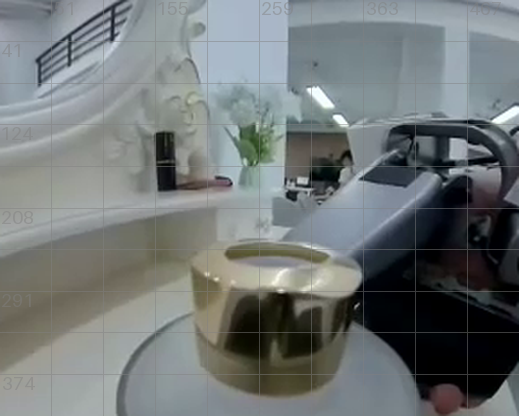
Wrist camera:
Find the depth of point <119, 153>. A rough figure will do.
roughly 316mm

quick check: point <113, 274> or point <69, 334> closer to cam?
point <69, 334>

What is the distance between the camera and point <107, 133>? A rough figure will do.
roughly 296mm

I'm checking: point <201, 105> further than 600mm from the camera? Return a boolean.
false

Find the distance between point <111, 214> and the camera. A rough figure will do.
roughly 185mm

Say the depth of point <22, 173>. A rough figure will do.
roughly 210mm

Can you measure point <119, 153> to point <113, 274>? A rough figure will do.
roughly 146mm

